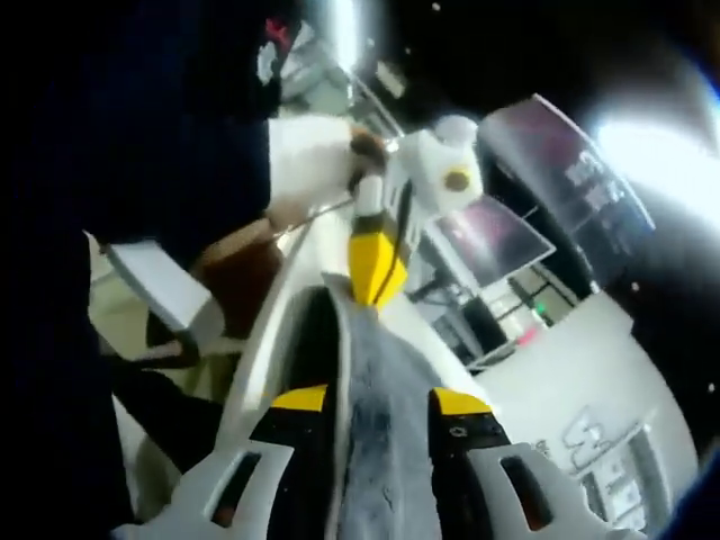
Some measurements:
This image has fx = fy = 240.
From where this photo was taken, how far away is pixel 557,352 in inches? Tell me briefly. Somewhere near 82.4 inches.
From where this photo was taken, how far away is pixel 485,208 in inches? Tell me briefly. Somewhere near 26.7 inches.
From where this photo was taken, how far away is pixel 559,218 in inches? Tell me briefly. Somewhere near 18.7 inches.
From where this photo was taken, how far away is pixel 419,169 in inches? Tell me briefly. Somewhere near 7.5 inches.
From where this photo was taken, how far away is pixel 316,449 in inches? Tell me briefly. Somewhere near 2.3 inches.
